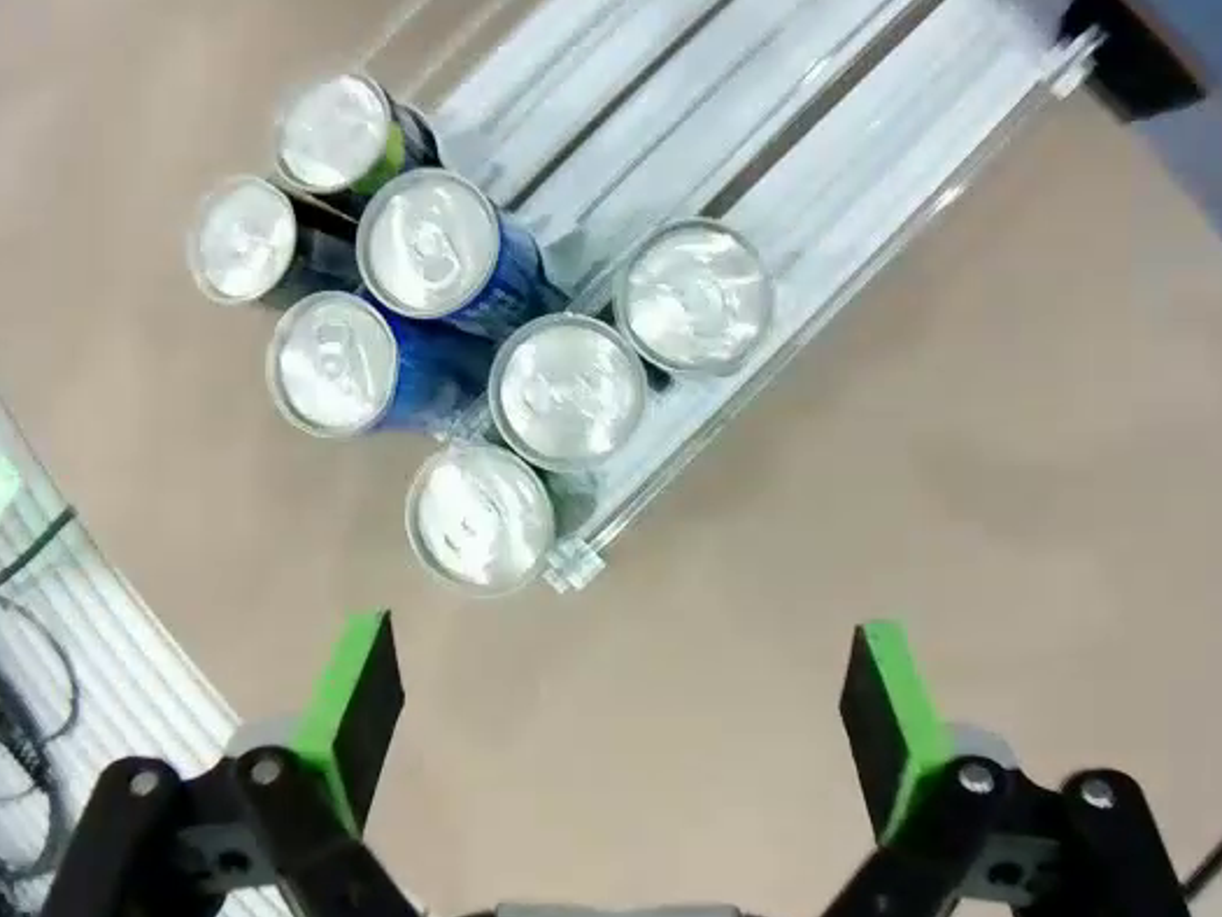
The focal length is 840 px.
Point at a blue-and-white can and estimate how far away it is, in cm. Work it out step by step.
Pixel: (441, 254)
Opposite edges: (413, 317), (501, 212)
Span in pixels = sqrt((501 - 413)**2 + (317 - 212)**2) = 137 px
Actual span ~ 4.7 cm
Distance from the camera = focal length * actual span / span in pixels = 840 * 4.7 / 137 = 28.8 cm
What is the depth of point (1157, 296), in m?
0.376
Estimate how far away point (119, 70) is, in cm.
45.6
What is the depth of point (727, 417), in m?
0.408
